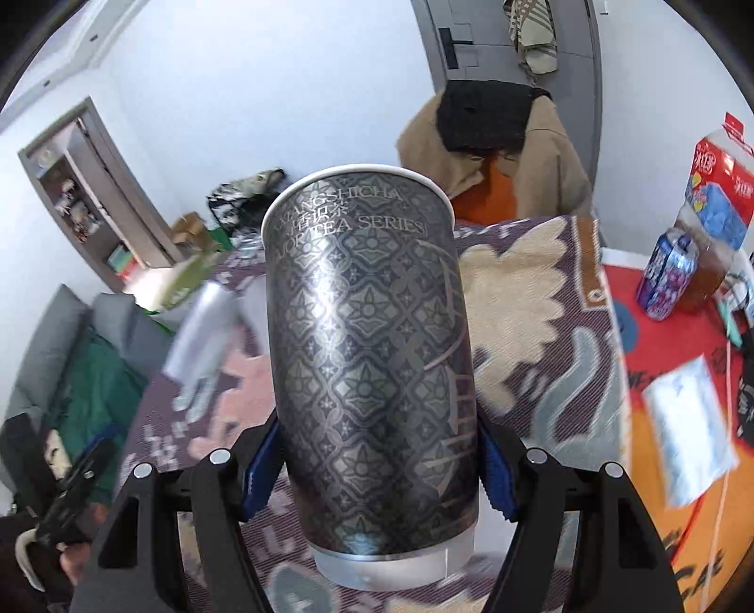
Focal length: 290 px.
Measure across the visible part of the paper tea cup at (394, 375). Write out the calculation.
True size ≈ 6.8 cm
Opposite edges: (274, 389), (472, 367)
Size in the image = √((472 − 274)² + (389 − 367)²) = 199 px
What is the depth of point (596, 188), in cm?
118.3
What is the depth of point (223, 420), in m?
0.328
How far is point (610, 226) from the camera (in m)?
1.100
